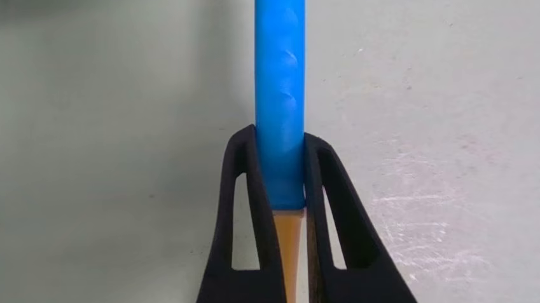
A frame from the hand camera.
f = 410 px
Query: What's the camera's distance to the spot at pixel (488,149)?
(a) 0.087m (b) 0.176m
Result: b
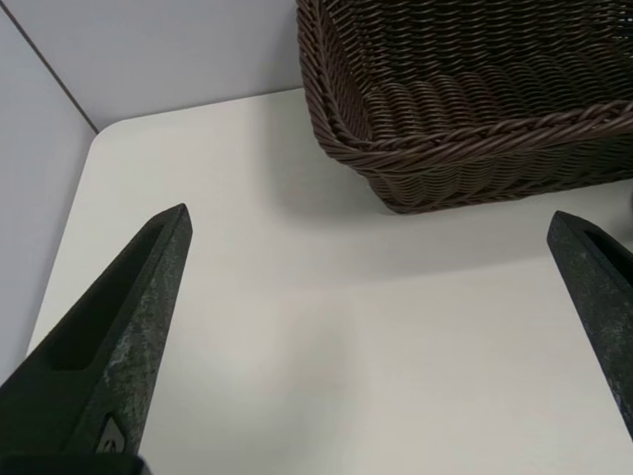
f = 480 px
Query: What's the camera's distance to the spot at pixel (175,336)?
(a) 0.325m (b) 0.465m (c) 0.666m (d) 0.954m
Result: a
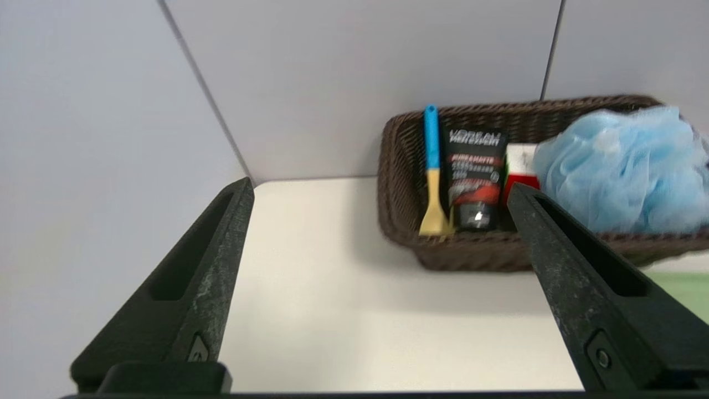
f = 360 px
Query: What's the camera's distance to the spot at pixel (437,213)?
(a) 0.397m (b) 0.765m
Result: a
